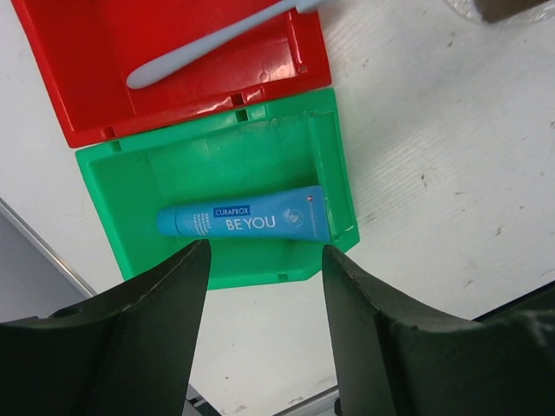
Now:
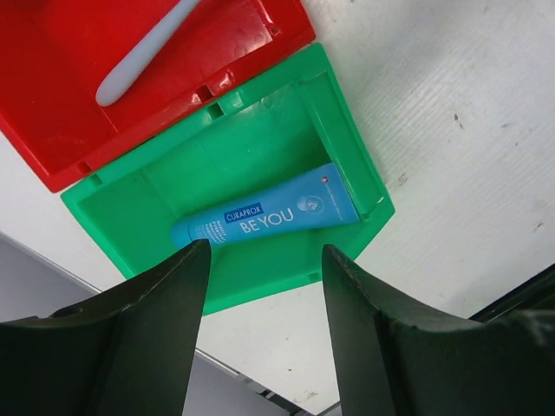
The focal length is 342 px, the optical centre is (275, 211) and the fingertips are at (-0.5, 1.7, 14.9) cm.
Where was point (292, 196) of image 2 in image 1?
[279, 206]
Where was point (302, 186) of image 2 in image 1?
[289, 200]
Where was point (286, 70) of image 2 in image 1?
[303, 101]
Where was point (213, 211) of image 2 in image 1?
[204, 204]
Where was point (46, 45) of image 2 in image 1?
[98, 25]
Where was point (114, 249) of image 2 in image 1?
[109, 214]
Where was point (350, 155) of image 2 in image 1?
[335, 184]
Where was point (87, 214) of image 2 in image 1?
[94, 175]
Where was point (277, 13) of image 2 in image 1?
[307, 56]
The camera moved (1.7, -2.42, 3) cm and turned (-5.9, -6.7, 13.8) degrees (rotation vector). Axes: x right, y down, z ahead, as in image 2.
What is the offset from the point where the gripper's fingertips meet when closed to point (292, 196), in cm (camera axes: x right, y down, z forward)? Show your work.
In image 1: (279, 206)
Lens distortion: small
Without the rotation = (279, 206) rotated by (5.9, 6.7, -13.8) degrees = (313, 165)
Disparity in y = 165 - 196 = -31 px
Pixels from centre = 165 - 211 = -46 px
Depth = (focal length * move down - pixels from centre * move ahead) / disparity = (342 * (-2.42) - (-46) * 3) / (-31) = (-827.64 - (-138)) / (-31) = -689.64 / (-31) = 22.2 cm
Right of the camera = (x - centre x) * depth / focal length = (292 - 275) * 22.2 / 342 = 1.1 cm
Down from the camera = (y - centre y) * depth / focal length = (196 - 211) * 22.2 / 342 = -1.0 cm
From the fingertips = (right, down, depth) - fingertips = (1.1, -1.0, 22.2) - (-0.5, 1.7, 14.9) = (1.6, -2.7, 7.3) cm
Between the fingers? no
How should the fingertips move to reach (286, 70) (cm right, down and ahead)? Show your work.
In image 1: (303, 101)
Lens distortion: small
Without the rotation = (303, 101) rotated by (5.9, 6.7, -13.8) degrees = (312, 51)
Disparity in x = 312 - 286 = 26 px
Pixels from centre = 312 - 275 = 37 px
Depth = (focal length * move right - pixels from centre * move ahead) / disparity = (342 * 1.7 - 37 * 3) / 26 = (581.4 - 111) / 26 = 470.4 / 26 = 18.1 cm
Right of the camera = (x - centre x) * depth / focal length = (286 - 275) * 18.1 / 342 = 0.6 cm
Down from the camera = (y - centre y) * depth / focal length = (70 - 211) * 18.1 / 342 = -7.5 cm
From the fingertips = (right, down, depth) - fingertips = (0.6, -7.5, 18.1) - (-0.5, 1.7, 14.9) = (1.1, -9.2, 3.2) cm
Between the fingers? no
